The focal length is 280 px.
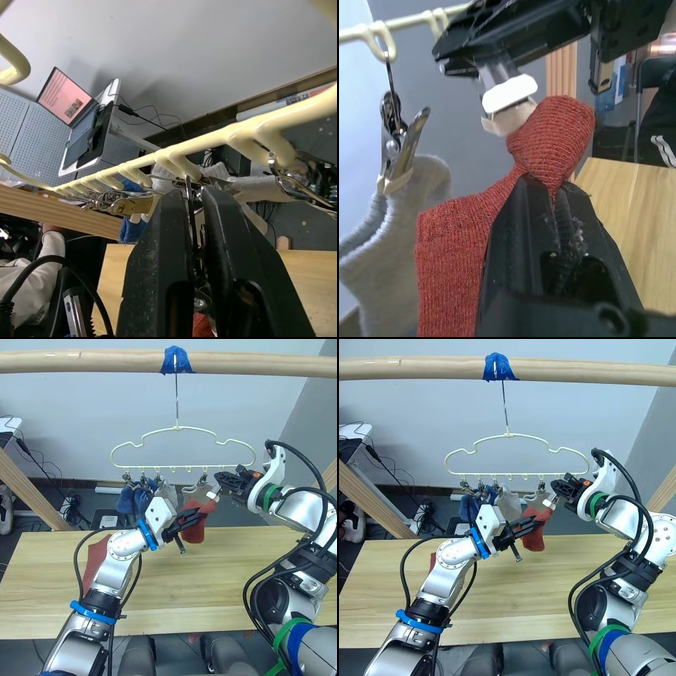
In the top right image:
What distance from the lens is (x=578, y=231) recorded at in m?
0.068

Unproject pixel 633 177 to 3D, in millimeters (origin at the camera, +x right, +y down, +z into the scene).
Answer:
(214, 15, 462)

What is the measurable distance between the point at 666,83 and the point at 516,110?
95.5cm

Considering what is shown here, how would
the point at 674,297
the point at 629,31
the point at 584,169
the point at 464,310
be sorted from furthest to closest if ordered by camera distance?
1. the point at 584,169
2. the point at 674,297
3. the point at 629,31
4. the point at 464,310

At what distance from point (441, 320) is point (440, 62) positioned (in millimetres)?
102

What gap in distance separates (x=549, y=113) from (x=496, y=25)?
0.040 metres

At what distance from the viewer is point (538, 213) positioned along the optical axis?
70 millimetres

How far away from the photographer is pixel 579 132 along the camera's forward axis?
0.099 metres

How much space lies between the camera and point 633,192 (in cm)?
43.2

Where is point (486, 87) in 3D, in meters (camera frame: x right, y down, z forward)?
(-0.009, -0.034, 0.116)

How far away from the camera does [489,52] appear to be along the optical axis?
4.35 inches

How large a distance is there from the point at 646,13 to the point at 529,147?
90 mm

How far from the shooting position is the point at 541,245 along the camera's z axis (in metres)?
0.062

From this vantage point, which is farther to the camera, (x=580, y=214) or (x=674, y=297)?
(x=674, y=297)

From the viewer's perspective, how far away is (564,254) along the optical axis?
0.212 ft

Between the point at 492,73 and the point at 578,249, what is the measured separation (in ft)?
0.261

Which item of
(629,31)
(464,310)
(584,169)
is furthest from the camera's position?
(584,169)

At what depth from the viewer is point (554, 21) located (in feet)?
0.377

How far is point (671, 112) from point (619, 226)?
0.689 metres

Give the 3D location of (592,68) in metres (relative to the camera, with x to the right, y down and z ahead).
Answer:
(0.046, -0.054, 0.146)

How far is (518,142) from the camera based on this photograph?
10.2 cm

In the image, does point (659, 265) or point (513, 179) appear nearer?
point (513, 179)

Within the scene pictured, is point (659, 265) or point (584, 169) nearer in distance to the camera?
point (659, 265)
